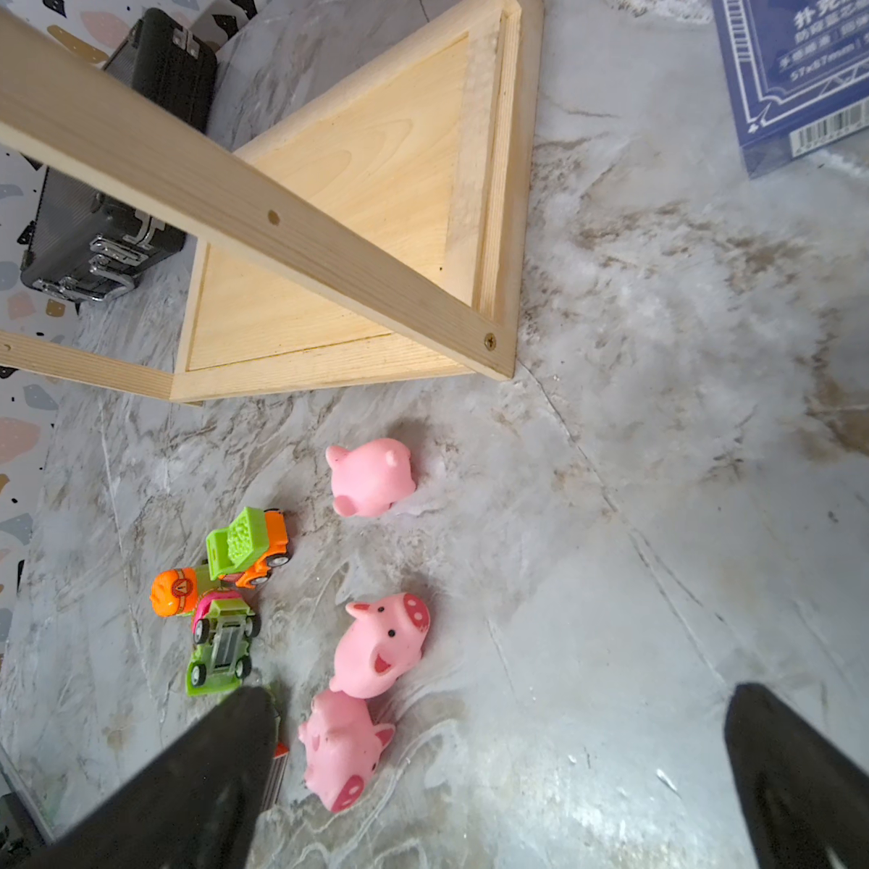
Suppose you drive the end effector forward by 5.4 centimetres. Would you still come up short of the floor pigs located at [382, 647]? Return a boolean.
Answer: true
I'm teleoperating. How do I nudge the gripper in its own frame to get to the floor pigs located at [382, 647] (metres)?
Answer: 0.05 metres to the left, then 0.08 metres down, then 0.08 metres forward
